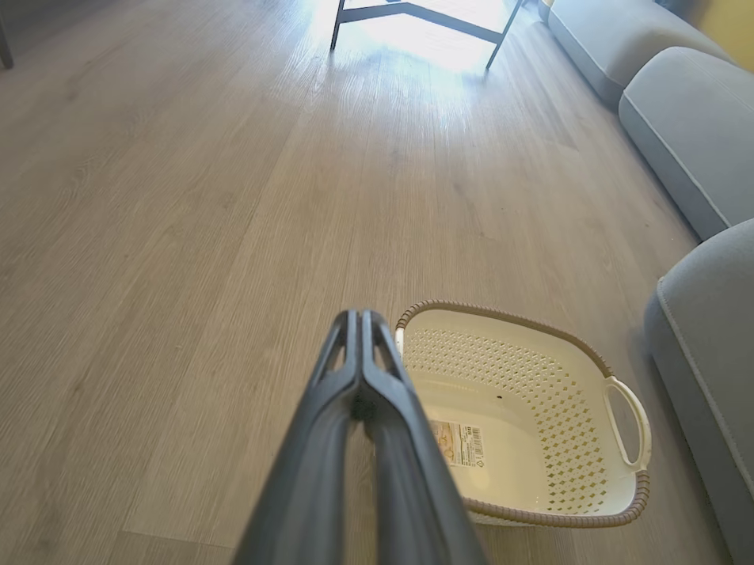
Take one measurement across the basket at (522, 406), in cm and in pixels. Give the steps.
Physical size ~ 24.2 cm
Edge pixels: (518, 525), (525, 318)
Apparent size = sqrt((525 - 518)**2 + (525 - 318)**2) = 207 px
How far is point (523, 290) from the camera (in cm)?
78.3
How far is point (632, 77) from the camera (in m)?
1.571
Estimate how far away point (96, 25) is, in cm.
100.5
